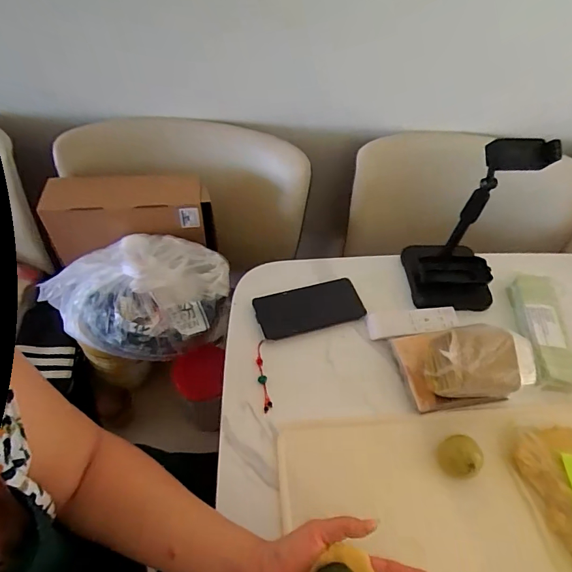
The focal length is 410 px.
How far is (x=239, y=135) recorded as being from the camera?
2.394ft

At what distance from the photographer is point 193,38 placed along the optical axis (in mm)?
507

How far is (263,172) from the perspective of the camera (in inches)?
28.72

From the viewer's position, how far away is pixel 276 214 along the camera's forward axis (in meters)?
0.766

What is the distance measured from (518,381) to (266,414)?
307 mm

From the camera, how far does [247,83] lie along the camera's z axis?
644 millimetres

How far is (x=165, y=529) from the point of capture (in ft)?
1.274

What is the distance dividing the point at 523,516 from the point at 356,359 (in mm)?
261

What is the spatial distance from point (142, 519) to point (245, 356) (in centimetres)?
23.2

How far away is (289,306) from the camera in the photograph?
0.612 metres

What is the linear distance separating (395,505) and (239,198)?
21.48 inches

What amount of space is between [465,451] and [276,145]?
0.543 meters

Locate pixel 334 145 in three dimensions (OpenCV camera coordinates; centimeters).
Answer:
(9.1, -26.3, 76.5)

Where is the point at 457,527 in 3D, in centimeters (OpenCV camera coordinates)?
(20.2, 28.6, 48.4)

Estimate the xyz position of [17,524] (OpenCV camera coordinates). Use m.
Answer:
(-0.184, 0.164, 0.282)

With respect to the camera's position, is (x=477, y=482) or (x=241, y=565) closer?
(x=241, y=565)

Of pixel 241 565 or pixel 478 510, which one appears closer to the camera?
pixel 241 565

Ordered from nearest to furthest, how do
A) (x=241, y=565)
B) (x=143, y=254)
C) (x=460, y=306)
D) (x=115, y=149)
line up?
(x=241, y=565), (x=143, y=254), (x=460, y=306), (x=115, y=149)

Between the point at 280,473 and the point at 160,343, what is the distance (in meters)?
0.262

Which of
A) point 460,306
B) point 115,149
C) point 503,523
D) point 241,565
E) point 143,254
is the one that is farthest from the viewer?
point 115,149

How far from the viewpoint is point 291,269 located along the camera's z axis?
2.174 feet

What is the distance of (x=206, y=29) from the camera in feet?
1.591

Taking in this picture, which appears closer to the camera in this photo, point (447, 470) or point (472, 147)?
point (447, 470)
